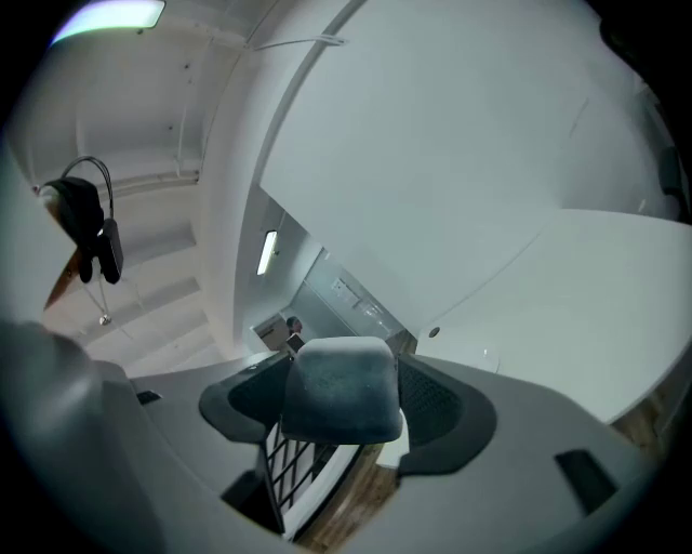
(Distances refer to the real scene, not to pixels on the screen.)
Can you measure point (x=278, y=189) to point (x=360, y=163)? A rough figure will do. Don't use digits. Fifty-eight centimetres
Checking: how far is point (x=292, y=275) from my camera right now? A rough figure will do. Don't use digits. Four hundred thirty-seven centimetres
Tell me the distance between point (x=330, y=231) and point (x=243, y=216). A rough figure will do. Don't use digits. Eighty-four centimetres
